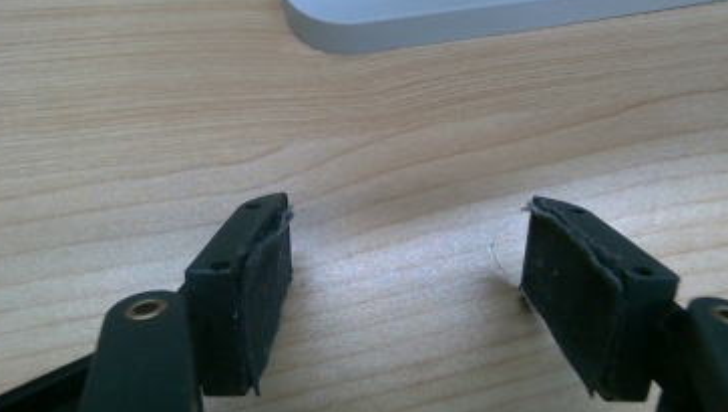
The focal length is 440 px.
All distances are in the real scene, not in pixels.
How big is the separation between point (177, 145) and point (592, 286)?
112mm

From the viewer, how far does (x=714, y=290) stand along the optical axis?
4.36 inches

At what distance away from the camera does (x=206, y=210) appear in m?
0.118

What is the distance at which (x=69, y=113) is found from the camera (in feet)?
0.434

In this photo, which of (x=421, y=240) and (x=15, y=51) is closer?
(x=421, y=240)

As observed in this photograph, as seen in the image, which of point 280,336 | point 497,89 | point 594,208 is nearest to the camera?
point 280,336

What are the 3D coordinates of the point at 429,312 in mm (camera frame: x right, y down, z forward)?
(16, 26, 106)

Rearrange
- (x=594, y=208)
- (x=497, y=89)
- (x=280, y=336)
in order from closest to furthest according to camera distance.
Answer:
(x=280, y=336)
(x=594, y=208)
(x=497, y=89)

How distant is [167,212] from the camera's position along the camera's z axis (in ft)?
0.384

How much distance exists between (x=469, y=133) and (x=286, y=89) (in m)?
0.060

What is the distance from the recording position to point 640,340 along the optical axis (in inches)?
2.59

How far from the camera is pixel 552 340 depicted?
10.3cm

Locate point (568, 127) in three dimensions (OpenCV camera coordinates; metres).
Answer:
(0.064, -0.025, 0.137)

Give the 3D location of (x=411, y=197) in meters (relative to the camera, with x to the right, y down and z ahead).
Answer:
(0.013, -0.002, 0.122)

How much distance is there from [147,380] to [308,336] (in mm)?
52

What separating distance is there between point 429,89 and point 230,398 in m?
0.106

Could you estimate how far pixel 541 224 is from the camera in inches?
3.40

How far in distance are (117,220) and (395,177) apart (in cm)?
7.6

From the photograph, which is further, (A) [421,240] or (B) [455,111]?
(B) [455,111]

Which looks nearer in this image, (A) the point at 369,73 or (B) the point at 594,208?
(B) the point at 594,208

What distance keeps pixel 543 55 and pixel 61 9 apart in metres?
0.173

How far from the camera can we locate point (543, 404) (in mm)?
96

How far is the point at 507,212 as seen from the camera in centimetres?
12.1
